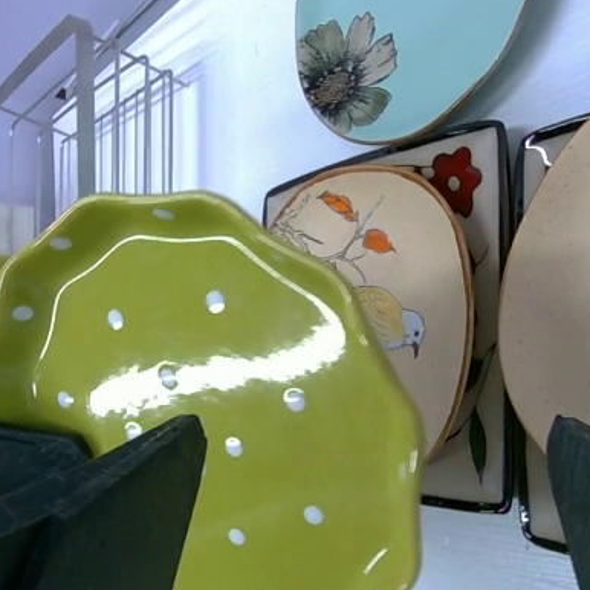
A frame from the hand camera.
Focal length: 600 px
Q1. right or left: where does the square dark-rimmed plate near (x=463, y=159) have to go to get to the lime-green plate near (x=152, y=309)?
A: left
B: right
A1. A: left

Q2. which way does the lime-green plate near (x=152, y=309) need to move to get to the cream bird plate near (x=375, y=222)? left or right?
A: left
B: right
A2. B: right

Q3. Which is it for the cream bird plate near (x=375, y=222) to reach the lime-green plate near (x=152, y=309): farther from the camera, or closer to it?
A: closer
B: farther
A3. A: closer

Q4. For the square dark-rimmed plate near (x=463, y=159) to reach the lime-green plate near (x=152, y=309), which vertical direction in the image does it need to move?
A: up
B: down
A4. B: down

